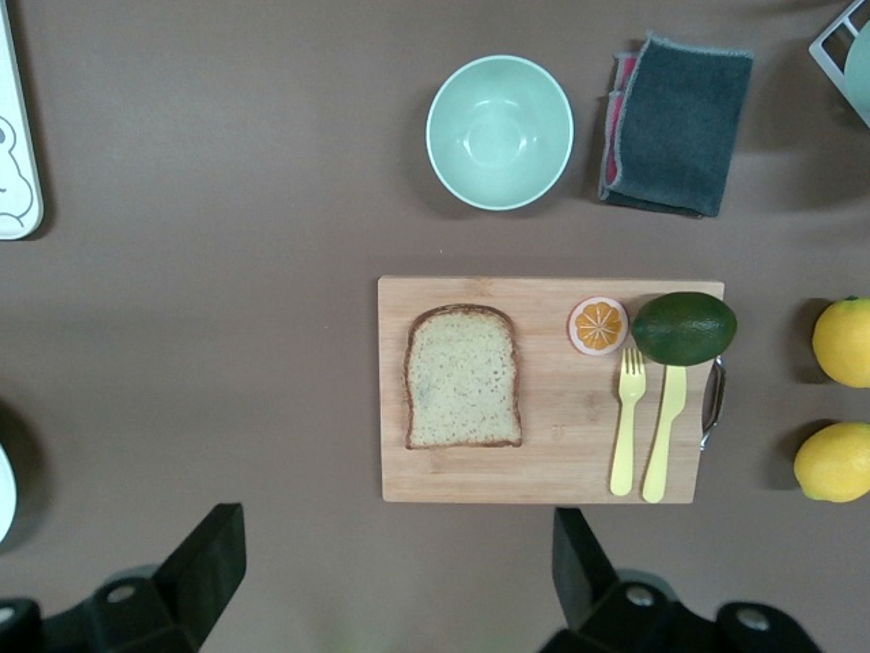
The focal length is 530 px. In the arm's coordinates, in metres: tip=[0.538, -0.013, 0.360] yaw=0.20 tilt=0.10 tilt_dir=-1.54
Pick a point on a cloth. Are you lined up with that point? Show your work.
Cloth: pixel (674, 108)
Spot straight below the gripper: (429, 312)
Gap right in the picture: about 0.217 m
Gap up in the picture: about 0.180 m
Picture right, in the arm's axes = (cos(yaw), sin(yaw)) = (cos(0.20), sin(0.20)) = (0.980, 0.199)
Picture up, in the arm's axes = (-sin(yaw), cos(yaw)) = (-0.199, 0.980)
Move = gap right * picture right + gap up * picture up = 0.217 * (0.980, 0.199) + 0.180 * (-0.199, 0.980) = (0.177, 0.220) m
New position = tip + move = (0.538, -0.013) + (0.177, 0.220) = (0.715, 0.207) m
Length of the move = sqrt(0.177^2 + 0.220^2) = 0.282 m
Lined up (within 0.02 m)? 0.282 >= 0.02, so no
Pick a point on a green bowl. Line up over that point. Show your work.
Green bowl: pixel (499, 125)
Spot straight below the gripper: (429, 312)
Gap right in the picture: about 0.065 m
Gap up in the picture: about 0.168 m
Picture right, in the arm's axes = (cos(yaw), sin(yaw)) = (cos(0.20), sin(0.20)) = (0.980, 0.199)
Picture up, in the arm's axes = (-sin(yaw), cos(yaw)) = (-0.199, 0.980)
Move = gap right * picture right + gap up * picture up = 0.065 * (0.980, 0.199) + 0.168 * (-0.199, 0.980) = (0.030, 0.178) m
New position = tip + move = (0.538, -0.013) + (0.030, 0.178) = (0.568, 0.165) m
Length of the move = sqrt(0.030^2 + 0.178^2) = 0.181 m
Lined up before moving (within 0.02 m)? 0.181 >= 0.02, so no
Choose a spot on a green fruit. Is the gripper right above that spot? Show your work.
Green fruit: pixel (684, 329)
Spot straight below the gripper: (429, 312)
Gap right in the picture: about 0.219 m
Gap up in the picture: about -0.008 m
Picture right, in the arm's axes = (cos(yaw), sin(yaw)) = (cos(0.20), sin(0.20)) = (0.980, 0.199)
Picture up, in the arm's axes = (-sin(yaw), cos(yaw)) = (-0.199, 0.980)
Move = gap right * picture right + gap up * picture up = 0.219 * (0.980, 0.199) + (-0.008) * (-0.199, 0.980) = (0.216, 0.036) m
New position = tip + move = (0.538, -0.013) + (0.216, 0.036) = (0.754, 0.023) m
Length of the move = sqrt(0.216^2 + 0.036^2) = 0.219 m
Lined up (within 0.02 m)? 0.219 >= 0.02, so no
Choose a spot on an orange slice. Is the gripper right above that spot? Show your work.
Orange slice: pixel (600, 319)
Spot straight below the gripper: (429, 312)
Gap right in the picture: about 0.163 m
Gap up in the picture: about -0.008 m
Picture right, in the arm's axes = (cos(yaw), sin(yaw)) = (cos(0.20), sin(0.20)) = (0.980, 0.199)
Picture up, in the arm's axes = (-sin(yaw), cos(yaw)) = (-0.199, 0.980)
Move = gap right * picture right + gap up * picture up = 0.163 * (0.980, 0.199) + (-0.008) * (-0.199, 0.980) = (0.161, 0.025) m
New position = tip + move = (0.538, -0.013) + (0.161, 0.025) = (0.699, 0.012) m
Length of the move = sqrt(0.161^2 + 0.025^2) = 0.163 m
Lined up (within 0.02 m)? 0.163 >= 0.02, so no
